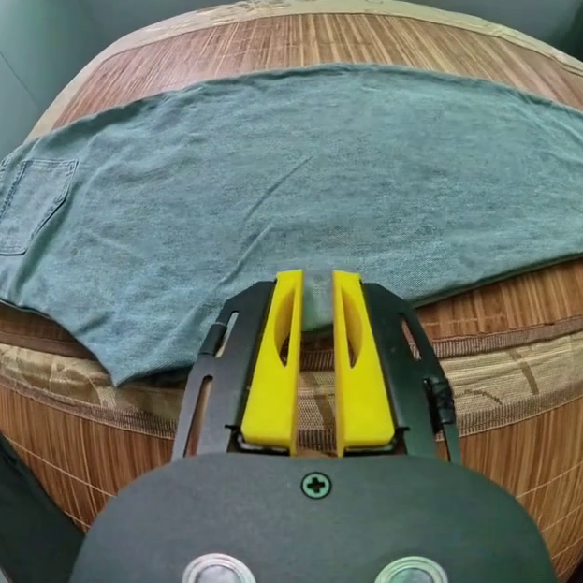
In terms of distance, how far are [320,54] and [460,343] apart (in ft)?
1.388

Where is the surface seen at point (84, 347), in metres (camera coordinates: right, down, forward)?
(-0.194, 0.054, 0.203)

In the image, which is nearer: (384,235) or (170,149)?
(384,235)

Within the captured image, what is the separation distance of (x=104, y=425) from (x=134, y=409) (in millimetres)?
43

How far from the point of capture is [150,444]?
0.175 metres

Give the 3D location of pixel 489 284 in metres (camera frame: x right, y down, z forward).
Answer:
(0.161, -0.004, 0.177)

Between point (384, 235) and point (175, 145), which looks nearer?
point (384, 235)

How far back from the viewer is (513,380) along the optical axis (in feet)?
0.491

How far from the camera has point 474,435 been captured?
13.7 centimetres

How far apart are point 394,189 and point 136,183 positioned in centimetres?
26.3

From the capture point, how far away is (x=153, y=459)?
0.564 ft

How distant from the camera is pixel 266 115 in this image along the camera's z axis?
10.06 inches

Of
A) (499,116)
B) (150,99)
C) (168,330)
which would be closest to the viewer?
(168,330)

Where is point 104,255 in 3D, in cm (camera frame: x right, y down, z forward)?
(-18.1, -3.2, 21.9)

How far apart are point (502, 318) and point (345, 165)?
0.189 m

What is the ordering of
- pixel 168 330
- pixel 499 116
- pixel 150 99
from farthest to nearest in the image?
pixel 150 99 → pixel 499 116 → pixel 168 330

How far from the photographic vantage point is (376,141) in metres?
0.223

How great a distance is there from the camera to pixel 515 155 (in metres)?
0.204

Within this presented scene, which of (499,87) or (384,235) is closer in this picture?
(384,235)

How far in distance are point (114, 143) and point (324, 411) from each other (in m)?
0.387

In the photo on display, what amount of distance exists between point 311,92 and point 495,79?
328mm

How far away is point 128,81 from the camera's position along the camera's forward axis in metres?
0.345

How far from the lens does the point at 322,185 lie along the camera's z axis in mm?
213
